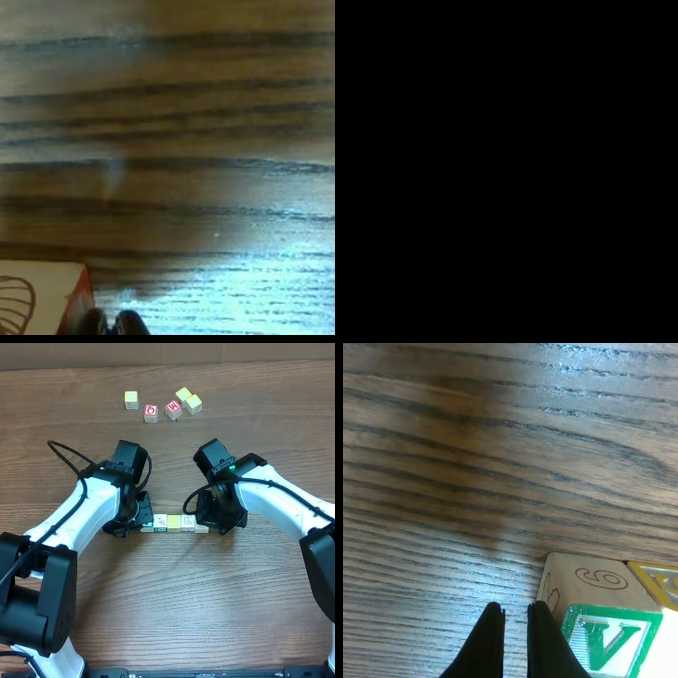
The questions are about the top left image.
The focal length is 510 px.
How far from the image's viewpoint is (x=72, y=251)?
0.10 meters

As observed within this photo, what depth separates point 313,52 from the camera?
0.263 feet

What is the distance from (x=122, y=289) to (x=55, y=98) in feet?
0.14

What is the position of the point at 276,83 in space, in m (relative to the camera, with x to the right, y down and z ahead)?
(0.017, -0.014, 0.083)

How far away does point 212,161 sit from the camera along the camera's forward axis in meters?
0.09

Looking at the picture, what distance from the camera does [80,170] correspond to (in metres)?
0.09

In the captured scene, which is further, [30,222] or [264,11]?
[30,222]

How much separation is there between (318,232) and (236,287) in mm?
19

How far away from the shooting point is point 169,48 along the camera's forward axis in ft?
0.27

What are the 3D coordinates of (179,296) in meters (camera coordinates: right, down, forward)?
(0.002, 0.026, 0.104)

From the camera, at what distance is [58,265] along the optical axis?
10.1 cm

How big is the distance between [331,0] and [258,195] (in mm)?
34

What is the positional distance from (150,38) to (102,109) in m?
0.01

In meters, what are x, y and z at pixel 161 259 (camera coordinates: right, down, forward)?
(-0.002, 0.018, 0.100)

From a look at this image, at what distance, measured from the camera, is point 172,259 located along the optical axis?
0.10 metres

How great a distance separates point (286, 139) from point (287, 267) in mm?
26

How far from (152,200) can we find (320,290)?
3.6cm

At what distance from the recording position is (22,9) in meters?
0.08

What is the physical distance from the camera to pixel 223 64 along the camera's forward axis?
0.08 metres
